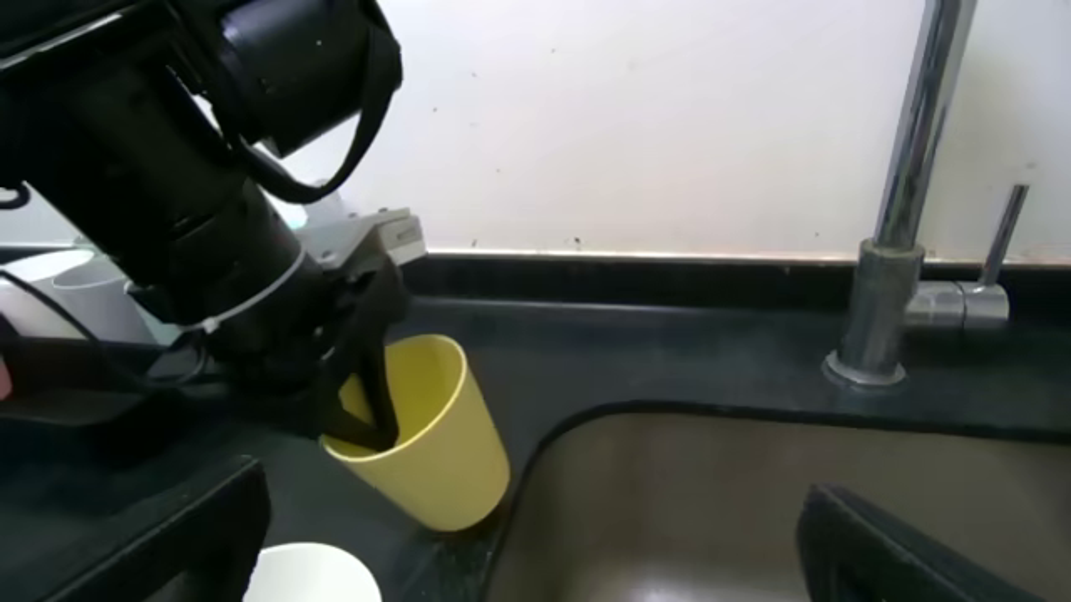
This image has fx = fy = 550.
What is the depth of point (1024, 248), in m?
0.425
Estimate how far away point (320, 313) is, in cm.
22.8
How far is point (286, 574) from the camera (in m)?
0.263
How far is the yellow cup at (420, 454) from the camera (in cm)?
25.0
